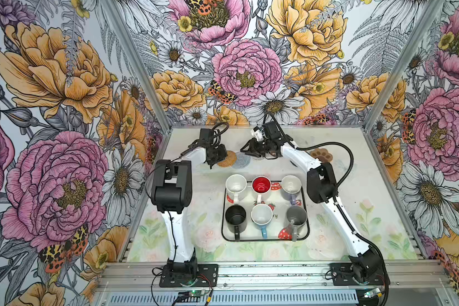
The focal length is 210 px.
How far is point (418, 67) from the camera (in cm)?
90.1
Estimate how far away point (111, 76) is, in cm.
81.4
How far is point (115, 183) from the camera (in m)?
0.831
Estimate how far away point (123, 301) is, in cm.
70.5
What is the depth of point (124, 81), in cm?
89.6
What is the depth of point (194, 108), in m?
1.203
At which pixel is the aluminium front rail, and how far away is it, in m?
(111, 276), 0.767 m
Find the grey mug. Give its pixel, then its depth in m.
(296, 217), 0.860 m
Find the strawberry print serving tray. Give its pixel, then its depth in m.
(274, 218), 0.892 m
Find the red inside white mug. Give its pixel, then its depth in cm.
(261, 185), 96.5 cm
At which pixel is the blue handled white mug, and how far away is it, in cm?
(261, 214), 85.9 cm
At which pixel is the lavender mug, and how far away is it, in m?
(292, 184), 0.934 m
